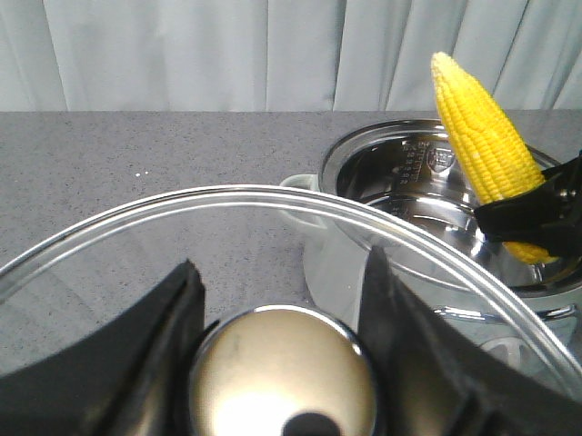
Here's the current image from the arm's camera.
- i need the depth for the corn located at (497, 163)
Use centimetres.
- 32.8 cm
